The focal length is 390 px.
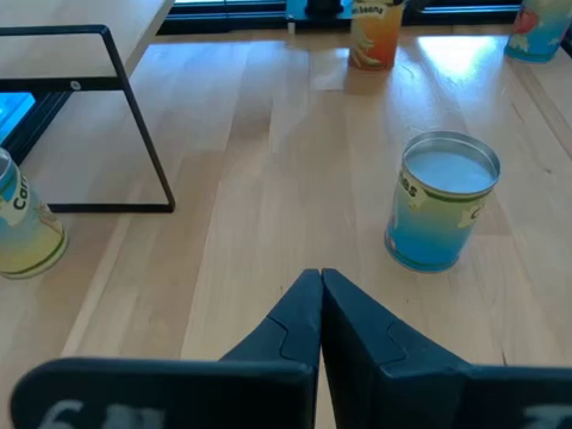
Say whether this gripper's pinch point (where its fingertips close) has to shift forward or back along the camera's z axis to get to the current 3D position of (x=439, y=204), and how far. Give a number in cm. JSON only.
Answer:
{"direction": "forward", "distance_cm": 15.9}

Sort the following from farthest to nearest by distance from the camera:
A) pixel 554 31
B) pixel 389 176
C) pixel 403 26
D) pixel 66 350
pixel 403 26, pixel 554 31, pixel 389 176, pixel 66 350

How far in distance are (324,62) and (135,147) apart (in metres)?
0.297

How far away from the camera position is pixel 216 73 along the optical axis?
22.13 inches

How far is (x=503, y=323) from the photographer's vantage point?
0.297 metres

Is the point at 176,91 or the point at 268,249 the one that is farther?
the point at 176,91

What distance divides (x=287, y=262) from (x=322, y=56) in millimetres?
371

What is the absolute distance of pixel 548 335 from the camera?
0.950 feet

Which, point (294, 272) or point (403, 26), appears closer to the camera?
point (294, 272)

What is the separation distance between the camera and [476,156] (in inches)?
11.26

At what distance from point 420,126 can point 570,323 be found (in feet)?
0.846

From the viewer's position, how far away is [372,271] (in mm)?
332

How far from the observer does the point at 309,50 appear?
594 mm

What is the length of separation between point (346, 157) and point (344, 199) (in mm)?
63

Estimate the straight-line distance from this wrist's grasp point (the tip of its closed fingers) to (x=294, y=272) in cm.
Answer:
22.8

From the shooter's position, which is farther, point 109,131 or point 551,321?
point 109,131

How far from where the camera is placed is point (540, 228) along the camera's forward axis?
0.355 meters

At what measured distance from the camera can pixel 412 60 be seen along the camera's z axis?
56.2 centimetres

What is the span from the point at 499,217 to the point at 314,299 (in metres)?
0.344

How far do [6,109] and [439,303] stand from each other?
554 mm

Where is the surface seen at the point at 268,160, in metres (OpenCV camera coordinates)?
(-0.019, -0.060, 0.432)

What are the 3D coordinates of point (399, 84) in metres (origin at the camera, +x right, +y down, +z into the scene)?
(0.154, -0.176, 0.523)

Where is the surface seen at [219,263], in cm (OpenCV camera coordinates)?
(-5.9, 4.4, 34.4)

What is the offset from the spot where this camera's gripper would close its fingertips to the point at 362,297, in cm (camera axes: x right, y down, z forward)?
(0.8, -0.2, -2.5)

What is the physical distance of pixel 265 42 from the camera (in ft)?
2.025

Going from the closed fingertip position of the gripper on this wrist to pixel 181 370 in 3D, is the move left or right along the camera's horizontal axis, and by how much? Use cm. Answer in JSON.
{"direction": "left", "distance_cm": 1.9}

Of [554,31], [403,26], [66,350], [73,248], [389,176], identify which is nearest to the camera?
[66,350]
